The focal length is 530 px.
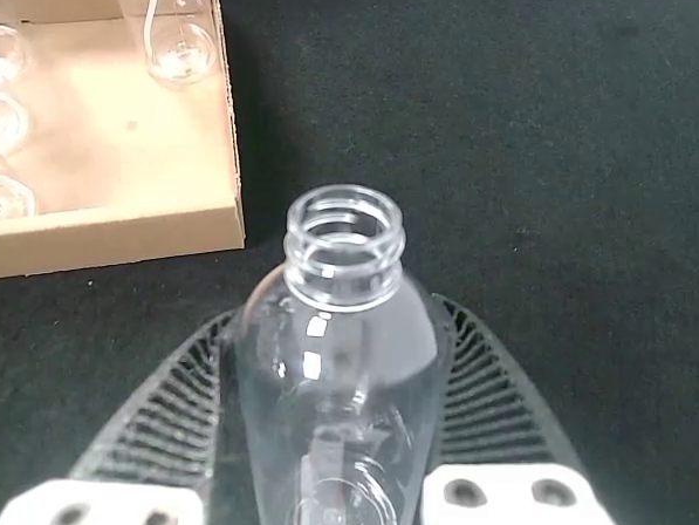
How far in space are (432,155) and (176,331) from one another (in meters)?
0.157

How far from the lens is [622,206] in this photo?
27.8 centimetres

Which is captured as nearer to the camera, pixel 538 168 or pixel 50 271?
pixel 50 271

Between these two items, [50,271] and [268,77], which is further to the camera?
[268,77]

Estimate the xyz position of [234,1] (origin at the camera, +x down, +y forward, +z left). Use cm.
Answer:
(-15.2, 30.7, 6.7)

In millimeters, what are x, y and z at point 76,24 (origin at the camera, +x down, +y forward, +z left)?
(-132, 289, 151)

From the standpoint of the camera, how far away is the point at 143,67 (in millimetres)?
286

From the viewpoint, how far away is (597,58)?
31.0 centimetres

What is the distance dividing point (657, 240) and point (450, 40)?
15.7 cm

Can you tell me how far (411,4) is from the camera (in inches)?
12.43

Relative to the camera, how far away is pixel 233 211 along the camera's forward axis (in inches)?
8.53

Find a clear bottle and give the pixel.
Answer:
(342, 327)

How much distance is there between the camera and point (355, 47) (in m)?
0.303

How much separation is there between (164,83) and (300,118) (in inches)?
2.97

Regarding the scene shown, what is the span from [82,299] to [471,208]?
0.631 ft

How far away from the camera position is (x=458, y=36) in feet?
1.016

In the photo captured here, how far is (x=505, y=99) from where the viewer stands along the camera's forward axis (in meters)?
0.297
